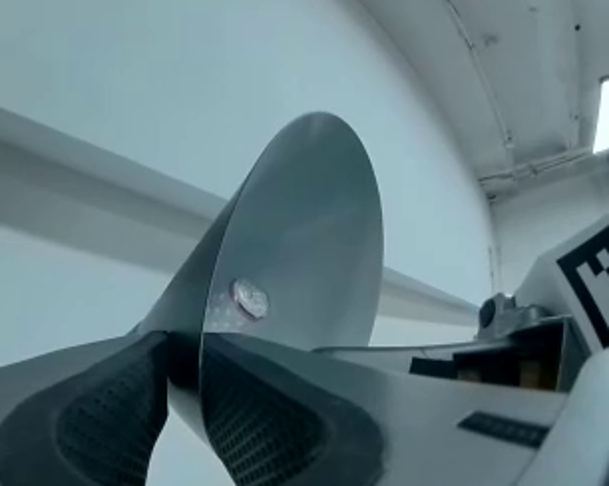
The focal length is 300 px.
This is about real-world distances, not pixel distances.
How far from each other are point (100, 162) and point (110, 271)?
9.02 inches

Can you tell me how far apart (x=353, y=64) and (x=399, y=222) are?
0.70 metres

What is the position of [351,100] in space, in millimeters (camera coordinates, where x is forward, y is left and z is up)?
(1146, -209, 541)

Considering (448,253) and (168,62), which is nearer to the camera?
(168,62)

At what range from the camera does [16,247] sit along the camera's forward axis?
0.37 m

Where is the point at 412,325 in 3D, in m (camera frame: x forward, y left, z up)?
(1.761, -0.605, -0.453)

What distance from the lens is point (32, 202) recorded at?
1.286 ft

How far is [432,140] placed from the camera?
212.1cm

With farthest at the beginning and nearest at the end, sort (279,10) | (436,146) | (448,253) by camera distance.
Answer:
(436,146) > (448,253) > (279,10)

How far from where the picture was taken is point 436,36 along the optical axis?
1.89 m

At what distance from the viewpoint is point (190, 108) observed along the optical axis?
20.71 inches

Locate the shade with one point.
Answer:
(309,234)

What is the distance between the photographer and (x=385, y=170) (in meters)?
1.28

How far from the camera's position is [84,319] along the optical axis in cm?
46.7

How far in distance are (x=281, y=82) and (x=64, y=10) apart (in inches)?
23.43

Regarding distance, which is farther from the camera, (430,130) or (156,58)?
(430,130)

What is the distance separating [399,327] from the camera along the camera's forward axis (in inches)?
63.13

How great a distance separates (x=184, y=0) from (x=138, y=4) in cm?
14.6
